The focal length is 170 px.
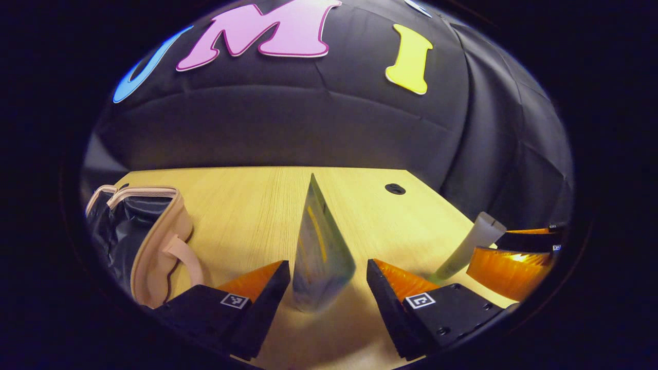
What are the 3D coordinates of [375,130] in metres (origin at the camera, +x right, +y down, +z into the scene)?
(0.121, -0.167, 0.387)

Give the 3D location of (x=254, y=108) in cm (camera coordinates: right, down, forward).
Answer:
(-16.5, -20.0, 30.0)

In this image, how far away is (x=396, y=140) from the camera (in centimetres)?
42.2

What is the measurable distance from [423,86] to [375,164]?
0.321 meters

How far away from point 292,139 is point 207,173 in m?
0.260

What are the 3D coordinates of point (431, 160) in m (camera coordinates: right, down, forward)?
(0.361, -0.110, 0.493)

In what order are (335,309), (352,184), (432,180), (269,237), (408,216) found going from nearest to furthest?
(335,309), (269,237), (408,216), (352,184), (432,180)

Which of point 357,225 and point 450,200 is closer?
point 357,225

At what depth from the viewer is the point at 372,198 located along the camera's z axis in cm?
34.7

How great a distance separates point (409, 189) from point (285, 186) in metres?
0.316

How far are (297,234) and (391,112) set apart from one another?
0.388 meters

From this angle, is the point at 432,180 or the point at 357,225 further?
the point at 432,180

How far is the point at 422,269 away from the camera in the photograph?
0.186 metres

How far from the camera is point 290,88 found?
0.285 metres

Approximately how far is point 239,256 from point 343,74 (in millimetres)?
431

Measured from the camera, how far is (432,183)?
0.555m

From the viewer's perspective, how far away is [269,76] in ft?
0.833

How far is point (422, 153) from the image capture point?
471mm

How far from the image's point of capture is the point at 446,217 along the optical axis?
30.1 cm

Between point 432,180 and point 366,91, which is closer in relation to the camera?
point 366,91

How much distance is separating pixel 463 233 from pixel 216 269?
45.5 centimetres

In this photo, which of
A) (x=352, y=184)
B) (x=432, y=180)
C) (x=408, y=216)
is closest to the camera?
(x=408, y=216)

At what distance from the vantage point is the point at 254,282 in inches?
3.54
